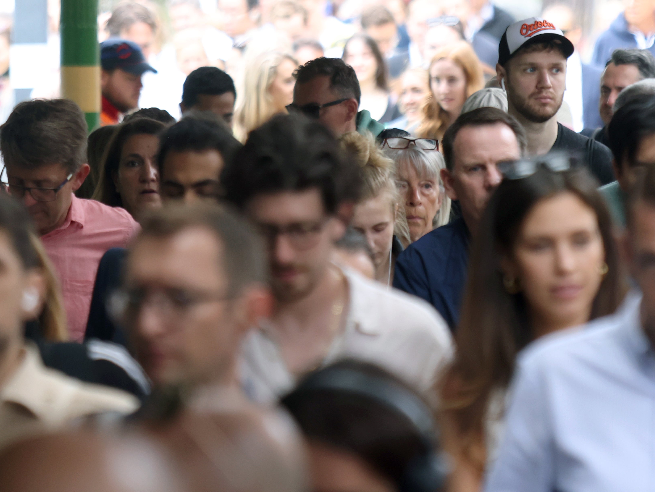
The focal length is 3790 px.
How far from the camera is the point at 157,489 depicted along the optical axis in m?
3.73

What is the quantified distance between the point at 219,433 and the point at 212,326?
92.0 inches

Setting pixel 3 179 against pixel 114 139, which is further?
pixel 3 179

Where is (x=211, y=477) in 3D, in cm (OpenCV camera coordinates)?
(-12, 25, 406)

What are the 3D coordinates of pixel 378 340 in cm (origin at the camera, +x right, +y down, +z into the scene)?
(10, 19, 744)

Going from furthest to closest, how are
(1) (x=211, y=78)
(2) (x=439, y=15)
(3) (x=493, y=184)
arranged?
(2) (x=439, y=15)
(1) (x=211, y=78)
(3) (x=493, y=184)

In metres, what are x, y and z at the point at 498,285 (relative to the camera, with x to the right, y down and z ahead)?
(0.33, 0.08, 7.28)

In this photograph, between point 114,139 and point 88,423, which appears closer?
point 88,423

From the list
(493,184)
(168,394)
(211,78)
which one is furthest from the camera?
(211,78)

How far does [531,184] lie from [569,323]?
28 cm

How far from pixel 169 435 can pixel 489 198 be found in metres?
3.27

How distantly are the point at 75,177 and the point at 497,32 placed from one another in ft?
57.5

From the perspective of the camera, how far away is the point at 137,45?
905 inches

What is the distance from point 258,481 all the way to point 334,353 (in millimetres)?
3297

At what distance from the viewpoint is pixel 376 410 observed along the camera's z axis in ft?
15.9

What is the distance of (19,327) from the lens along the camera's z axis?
272 inches

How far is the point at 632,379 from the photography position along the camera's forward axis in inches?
241

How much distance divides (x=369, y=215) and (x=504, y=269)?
3.40 m

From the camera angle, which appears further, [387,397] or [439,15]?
[439,15]

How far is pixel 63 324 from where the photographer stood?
805 centimetres

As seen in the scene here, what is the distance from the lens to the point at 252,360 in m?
7.34

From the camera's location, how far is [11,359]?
22.3ft

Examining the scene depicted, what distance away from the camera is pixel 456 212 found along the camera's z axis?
12.9 m
